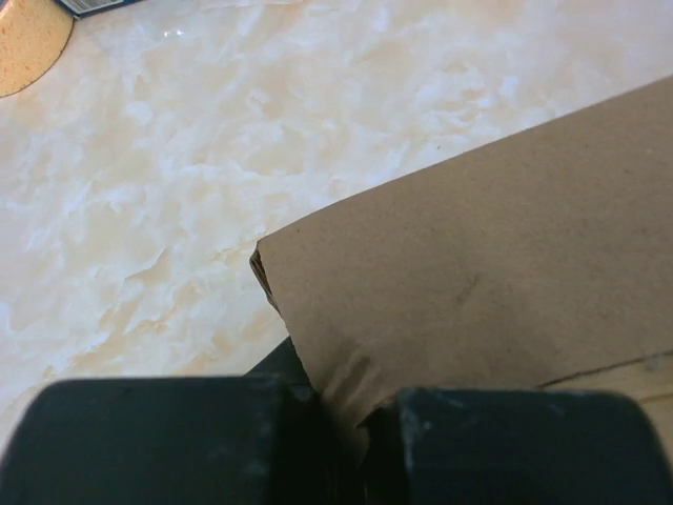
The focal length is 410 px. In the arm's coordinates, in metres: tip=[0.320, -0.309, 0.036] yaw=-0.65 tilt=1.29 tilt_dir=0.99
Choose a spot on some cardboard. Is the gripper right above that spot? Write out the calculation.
Cardboard: pixel (510, 265)
Going straight down, the gripper lands at: (344, 306)
Offset right in the image ≈ 0.047 m
Offset up in the image ≈ -0.012 m (measured parallel to the ground, though from here the point appears above the landing spot)
Image right, in the arm's axes = (cos(yaw), sin(yaw)) = (cos(-0.65), sin(-0.65)) = (0.796, -0.605)
Image up, in the arm's axes = (-sin(yaw), cos(yaw)) = (0.605, 0.796)
Move = offset right × image right + offset up × image up = 0.047 × (0.796, -0.605) + (-0.012) × (0.605, 0.796) = (0.030, -0.038) m
Goal = tip + move = (0.320, -0.309) + (0.030, -0.038) = (0.350, -0.347) m
Distance to move = √(0.030² + (-0.038)²) = 0.048 m
Lined up (within 0.02 m)? 0.048 ≥ 0.02, so no
